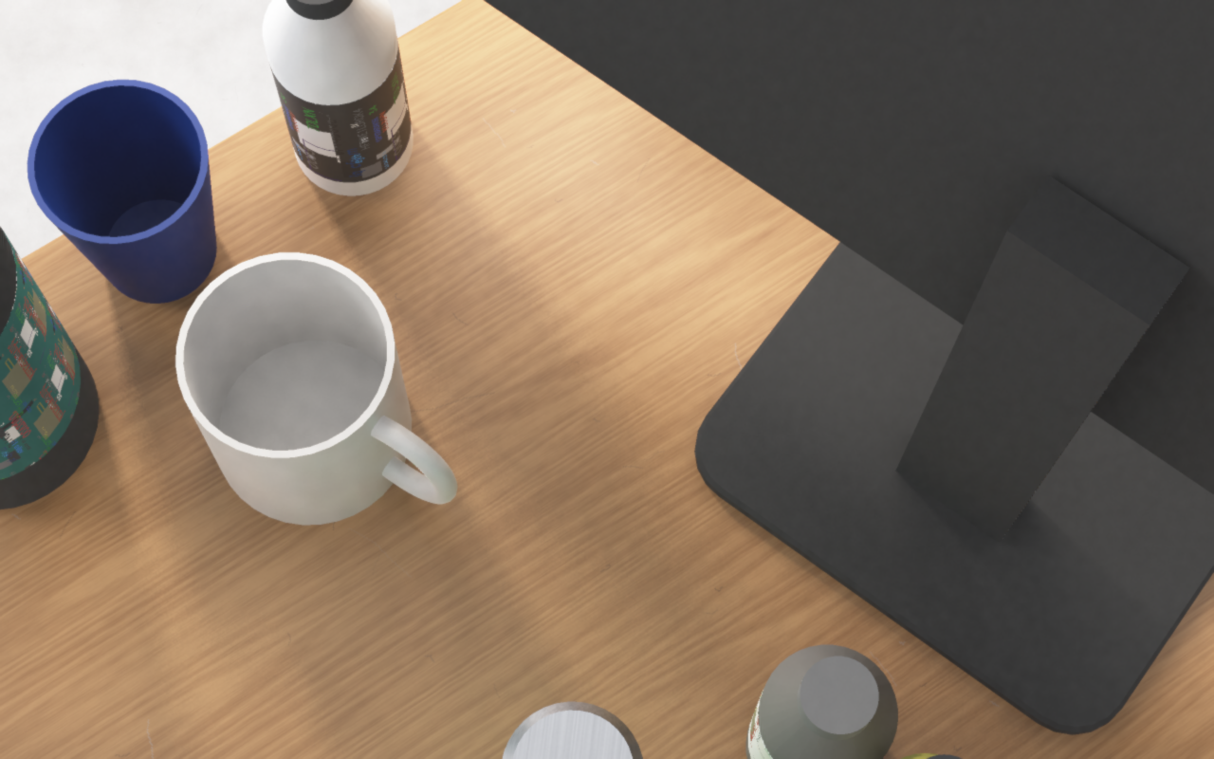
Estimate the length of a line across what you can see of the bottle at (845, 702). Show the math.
Physical size ≈ 5.4 cm
Endpoints: (758, 702), (896, 702)
Apparent size = 896 − 758 = 138 px
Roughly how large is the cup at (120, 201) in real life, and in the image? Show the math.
Physical size ≈ 7.4 cm
Endpoints: (75, 246), (200, 123)
Apparent size = √((200 − 75)² + (246 − 123)²) = 175 px
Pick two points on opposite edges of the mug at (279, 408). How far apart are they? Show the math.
Physical size ≈ 8.4 cm
Endpoints: (206, 440), (399, 359)
Apparent size = √((399 − 206)² + (440 − 359)²) = 209 px
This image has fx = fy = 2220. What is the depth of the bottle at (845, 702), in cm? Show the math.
Distance = focal length × physical size / apparent size = 2220 × 5.4 / 138 = 86.9 cm
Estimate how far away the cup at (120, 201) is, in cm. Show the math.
Distance = focal length × physical size / apparent size = 2220 × 7.4 / 175 = 93.9 cm
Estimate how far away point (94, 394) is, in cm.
98.9
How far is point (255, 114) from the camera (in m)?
1.892
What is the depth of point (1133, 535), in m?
0.972
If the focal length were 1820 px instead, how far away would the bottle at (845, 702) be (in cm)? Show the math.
Distance = focal length × physical size / apparent size = 1820 × 5.4 / 138 = 71.2 cm
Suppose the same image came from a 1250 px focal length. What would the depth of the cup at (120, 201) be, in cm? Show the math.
Distance = focal length × physical size / apparent size = 1250 × 7.4 / 175 = 52.9 cm
